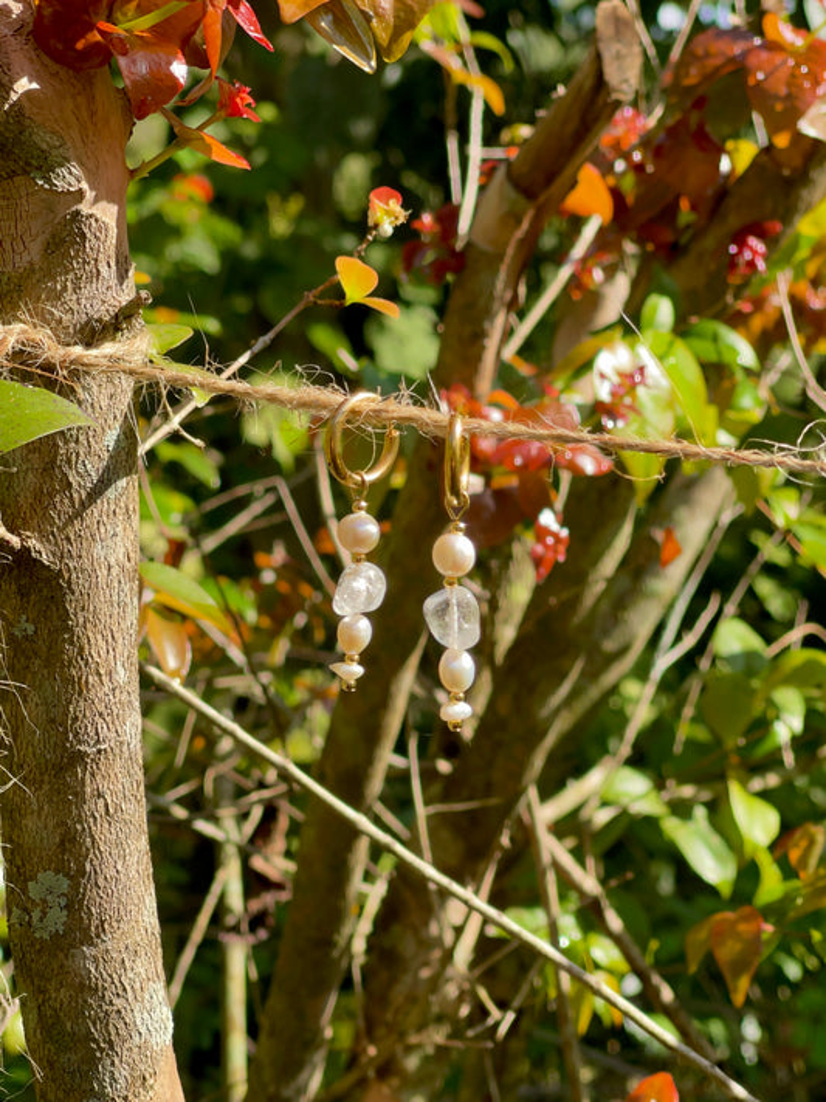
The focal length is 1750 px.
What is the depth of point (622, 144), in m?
0.394
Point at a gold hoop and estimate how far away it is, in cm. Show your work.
Pixel: (456, 468)
Edges: (454, 521), (456, 414)
Size in pixels = √((456 − 454)² + (521 − 414)²) = 107 px
True size ≈ 1.5 cm
Depth = focal length × true size ÷ size in pixels = 1750 × 1.5 ÷ 107 = 24.5 cm
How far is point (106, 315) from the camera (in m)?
0.245
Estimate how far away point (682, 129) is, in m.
0.383
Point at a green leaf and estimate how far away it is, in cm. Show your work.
Pixel: (684, 382)
Edges: (662, 334), (712, 442)
Size in pixels = √((712 − 662)² + (442 − 334)²) = 119 px
True size ≈ 2.2 cm
Depth = focal length × true size ÷ size in pixels = 1750 × 2.2 ÷ 119 = 32.4 cm
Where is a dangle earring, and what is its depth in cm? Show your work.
Pixel: (453, 594)
Edges: (456, 414), (456, 730)
Size in pixels = 730 − 414 = 316 px
True size ≈ 4.6 cm
Depth = focal length × true size ÷ size in pixels = 1750 × 4.6 ÷ 316 = 25.5 cm
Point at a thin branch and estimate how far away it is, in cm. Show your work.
Pixel: (623, 943)
Edges: (540, 809), (710, 1057)
Size in pixels = √((710 − 540)² + (1057 − 809)²) = 301 px
True size ≈ 7.0 cm
Depth = focal length × true size ÷ size in pixels = 1750 × 7.0 ÷ 301 = 40.7 cm
